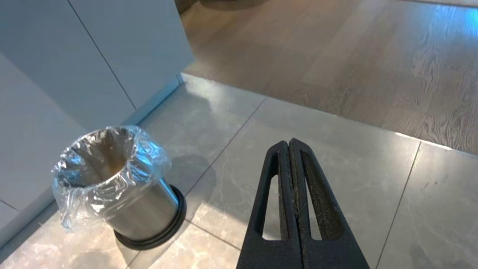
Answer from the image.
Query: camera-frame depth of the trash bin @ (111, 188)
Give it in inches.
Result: 23.9 in
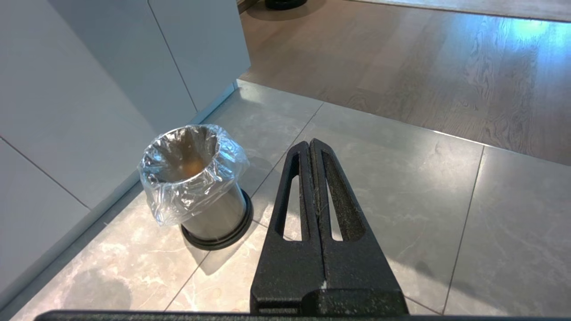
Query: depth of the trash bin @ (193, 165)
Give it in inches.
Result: 30.4 in
